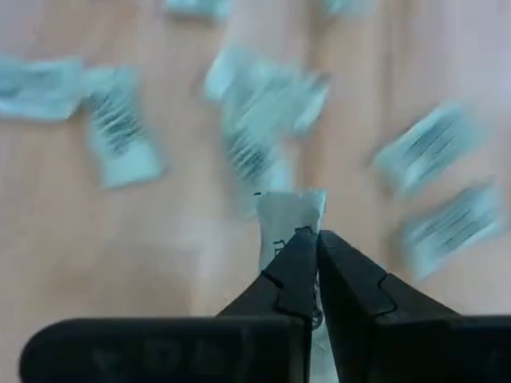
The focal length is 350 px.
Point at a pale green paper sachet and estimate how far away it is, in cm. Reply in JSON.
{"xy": [470, 219], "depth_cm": 17.2}
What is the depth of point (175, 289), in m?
0.153
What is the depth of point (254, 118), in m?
0.170
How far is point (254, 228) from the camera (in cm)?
16.4
